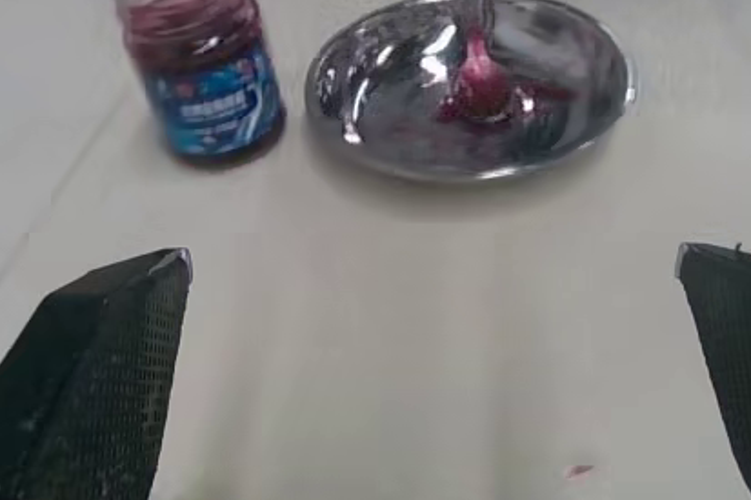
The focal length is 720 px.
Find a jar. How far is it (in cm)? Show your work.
Location: (199, 51)
Opposite edges: (140, 75), (263, 34)
Apparent size = √((263 − 140)² + (75 − 34)²) = 130 px
True size ≈ 5.2 cm
Distance = focal length × true size / apparent size = 720 × 5.2 / 130 = 28.8 cm
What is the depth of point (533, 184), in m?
0.29
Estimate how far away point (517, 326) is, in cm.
24.5
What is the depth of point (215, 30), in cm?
27.9
